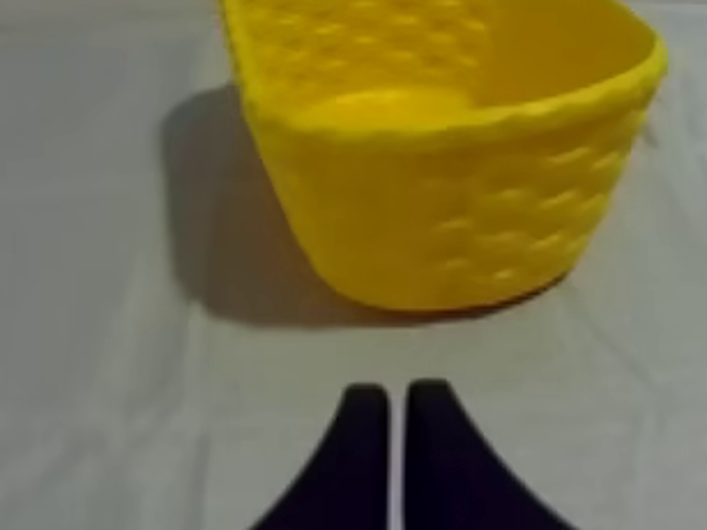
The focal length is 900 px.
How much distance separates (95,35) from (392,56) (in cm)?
25.7

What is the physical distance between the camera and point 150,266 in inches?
17.73

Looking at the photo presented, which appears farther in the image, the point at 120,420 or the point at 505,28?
the point at 505,28

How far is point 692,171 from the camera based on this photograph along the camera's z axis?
0.498 m

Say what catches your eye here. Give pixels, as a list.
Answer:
- basket (434, 102)

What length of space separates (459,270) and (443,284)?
0.012 meters

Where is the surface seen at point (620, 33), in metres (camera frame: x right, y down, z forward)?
(0.130, -0.112, 0.410)

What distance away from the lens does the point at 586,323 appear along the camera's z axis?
40.6cm

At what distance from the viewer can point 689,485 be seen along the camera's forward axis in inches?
13.05

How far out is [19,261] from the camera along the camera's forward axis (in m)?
0.457

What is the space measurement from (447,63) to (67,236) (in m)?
0.258

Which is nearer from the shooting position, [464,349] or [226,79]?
[464,349]

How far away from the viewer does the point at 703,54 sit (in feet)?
2.000

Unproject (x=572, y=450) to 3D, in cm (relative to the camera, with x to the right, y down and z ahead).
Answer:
(8.9, 7.6, 35.0)

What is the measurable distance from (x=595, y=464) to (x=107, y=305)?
9.51 inches

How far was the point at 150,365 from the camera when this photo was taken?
0.397 metres

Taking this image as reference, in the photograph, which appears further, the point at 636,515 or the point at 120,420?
the point at 120,420

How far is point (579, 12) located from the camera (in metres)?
0.447
